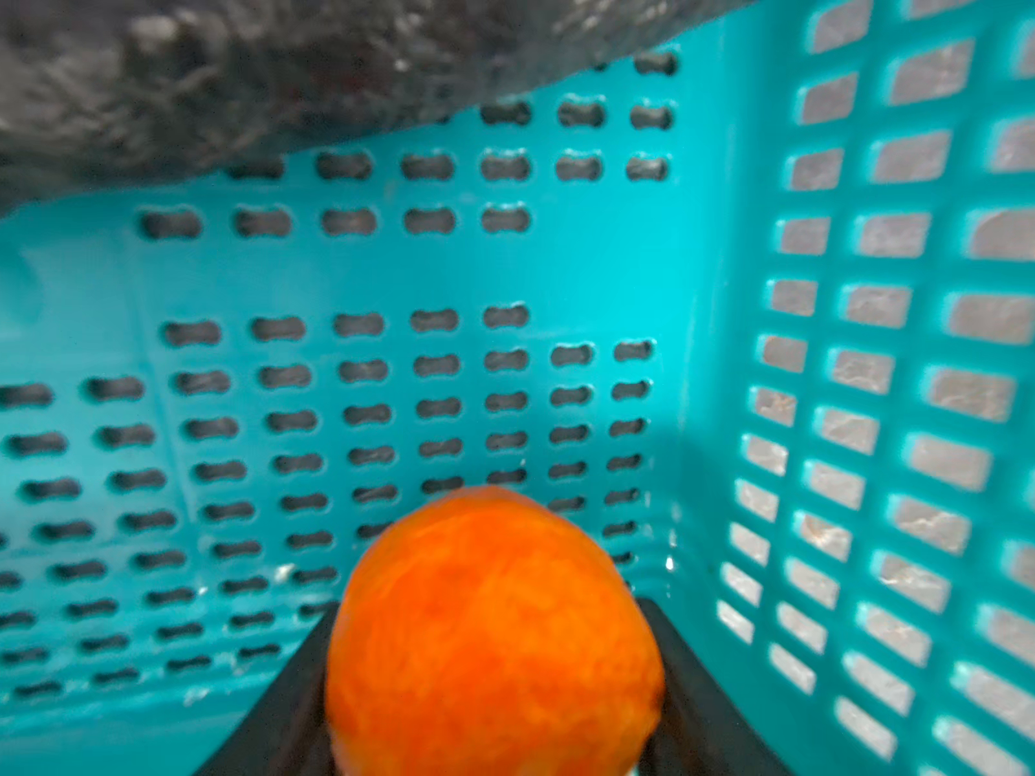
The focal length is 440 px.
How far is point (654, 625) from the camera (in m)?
0.083
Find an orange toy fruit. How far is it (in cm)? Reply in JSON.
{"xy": [495, 658], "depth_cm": 6.0}
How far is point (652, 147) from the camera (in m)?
0.089
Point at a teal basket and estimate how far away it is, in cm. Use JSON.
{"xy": [710, 297], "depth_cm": 9.9}
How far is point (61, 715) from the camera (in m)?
0.099
